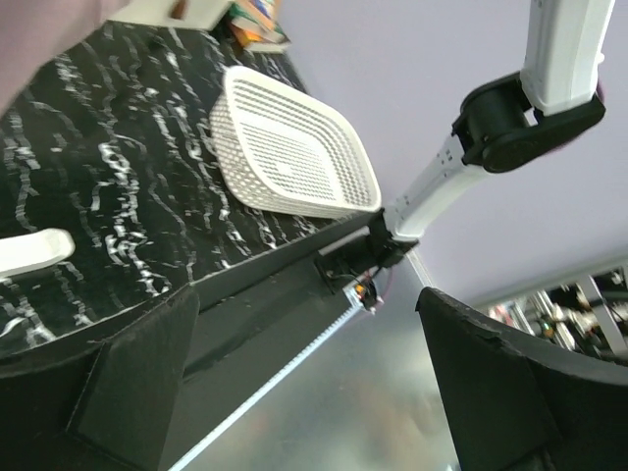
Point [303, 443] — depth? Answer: ~19.5 in
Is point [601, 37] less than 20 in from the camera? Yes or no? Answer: Yes
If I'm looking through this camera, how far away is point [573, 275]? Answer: ~31.7 in
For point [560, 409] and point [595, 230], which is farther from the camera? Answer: Point [595, 230]
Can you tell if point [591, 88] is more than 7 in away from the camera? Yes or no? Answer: Yes
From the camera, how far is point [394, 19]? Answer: ~34.9 in
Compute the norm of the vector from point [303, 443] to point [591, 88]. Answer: ~20.5 in
